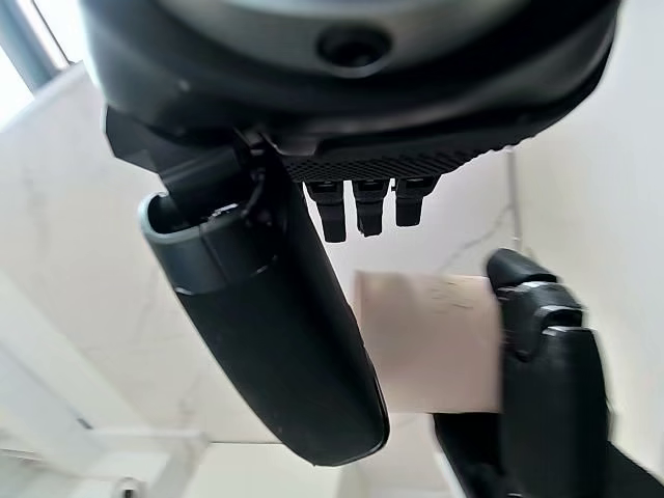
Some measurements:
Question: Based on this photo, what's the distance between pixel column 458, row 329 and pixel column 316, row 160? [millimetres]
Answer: 121

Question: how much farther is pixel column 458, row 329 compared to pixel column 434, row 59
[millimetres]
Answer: 108

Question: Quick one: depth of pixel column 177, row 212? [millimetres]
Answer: 63

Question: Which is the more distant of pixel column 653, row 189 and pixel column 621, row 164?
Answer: pixel column 621, row 164

